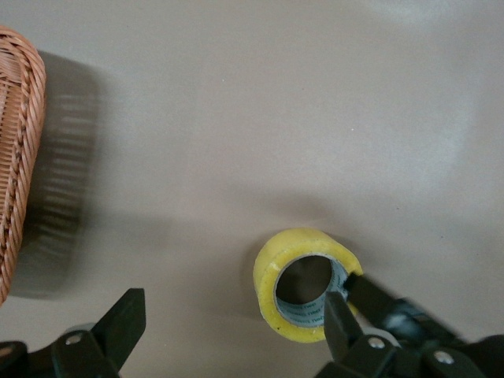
Q: If the photo were rotated 180 degrees, which side would the brown wicker basket seen at (21, 64) end up on, left or right?
A: right
Q: If the brown wicker basket seen at (21, 64) were knocked straight sideways toward the closer of the photo's left and right edges, which edge would it head for, right or left?
A: left
